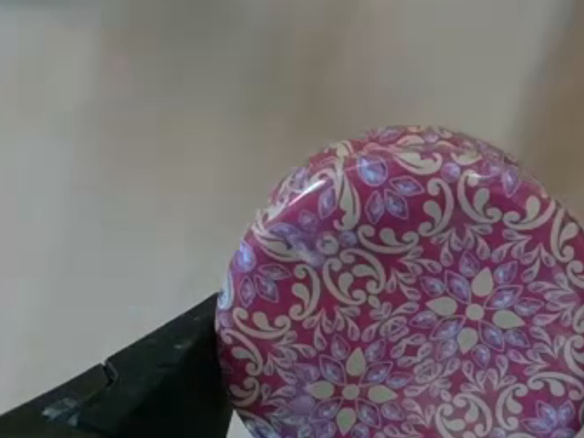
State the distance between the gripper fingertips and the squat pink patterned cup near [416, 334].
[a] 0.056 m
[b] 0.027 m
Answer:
b
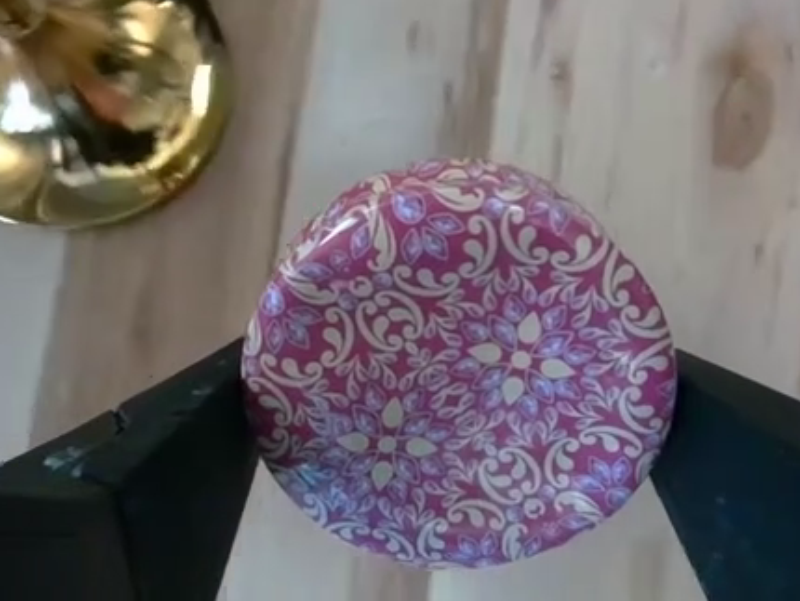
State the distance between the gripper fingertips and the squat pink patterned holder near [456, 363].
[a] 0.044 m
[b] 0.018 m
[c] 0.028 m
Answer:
c
